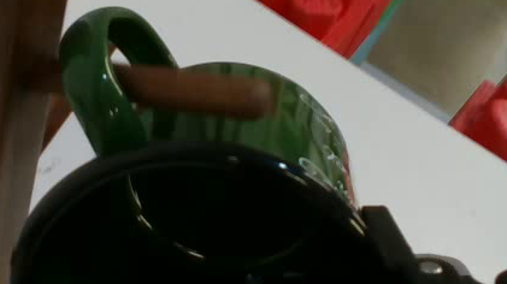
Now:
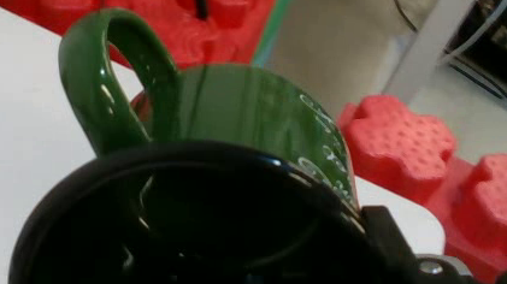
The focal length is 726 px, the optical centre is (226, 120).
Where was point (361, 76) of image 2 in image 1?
[476, 52]
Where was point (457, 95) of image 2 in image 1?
out of view
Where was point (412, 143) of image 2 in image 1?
out of view
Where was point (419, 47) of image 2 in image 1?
out of view
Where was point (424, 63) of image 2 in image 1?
out of view
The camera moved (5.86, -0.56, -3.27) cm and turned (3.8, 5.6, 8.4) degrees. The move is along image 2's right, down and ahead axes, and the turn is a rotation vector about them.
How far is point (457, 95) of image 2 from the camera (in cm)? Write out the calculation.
Match in image 1: out of view, so can't triangulate
Estimated depth ~ 195.0 cm
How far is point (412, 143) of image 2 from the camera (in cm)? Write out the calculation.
Match in image 1: out of view, so can't triangulate
Estimated depth ~ 81.3 cm
